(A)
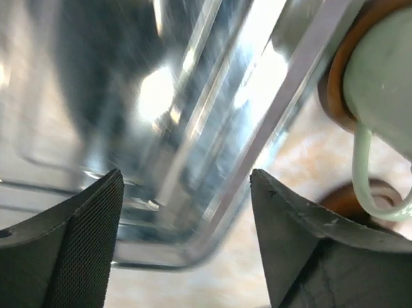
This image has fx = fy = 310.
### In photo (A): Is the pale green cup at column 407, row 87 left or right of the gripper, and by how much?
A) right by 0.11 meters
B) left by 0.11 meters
A

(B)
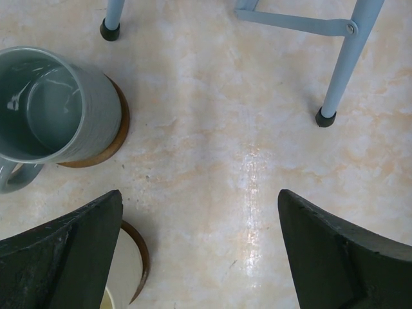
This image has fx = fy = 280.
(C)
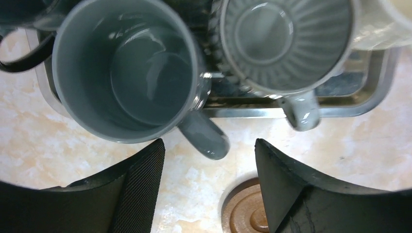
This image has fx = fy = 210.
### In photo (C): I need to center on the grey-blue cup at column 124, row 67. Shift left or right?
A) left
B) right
A

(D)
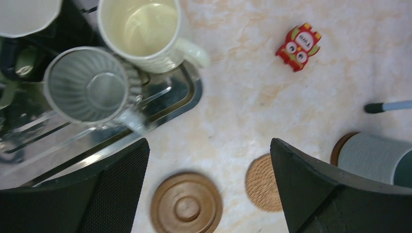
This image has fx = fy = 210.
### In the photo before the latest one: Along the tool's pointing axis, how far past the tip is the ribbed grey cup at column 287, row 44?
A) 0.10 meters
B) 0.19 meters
A

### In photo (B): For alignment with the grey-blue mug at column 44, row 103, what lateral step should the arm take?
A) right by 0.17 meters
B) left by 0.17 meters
B

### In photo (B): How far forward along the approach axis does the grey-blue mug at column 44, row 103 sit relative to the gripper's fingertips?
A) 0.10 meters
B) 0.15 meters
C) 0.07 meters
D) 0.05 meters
B

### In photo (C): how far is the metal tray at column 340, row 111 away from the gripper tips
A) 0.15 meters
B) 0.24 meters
A

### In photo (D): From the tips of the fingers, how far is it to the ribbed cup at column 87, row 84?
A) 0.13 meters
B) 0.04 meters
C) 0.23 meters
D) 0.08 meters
C

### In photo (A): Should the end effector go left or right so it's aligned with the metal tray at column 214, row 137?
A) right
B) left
A

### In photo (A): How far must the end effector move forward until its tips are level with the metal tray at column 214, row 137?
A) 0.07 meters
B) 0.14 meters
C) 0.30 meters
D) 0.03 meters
A

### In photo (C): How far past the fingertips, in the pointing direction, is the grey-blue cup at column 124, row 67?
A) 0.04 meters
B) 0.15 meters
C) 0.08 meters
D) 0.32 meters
C

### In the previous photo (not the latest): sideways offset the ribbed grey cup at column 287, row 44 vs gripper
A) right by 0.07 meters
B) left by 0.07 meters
A

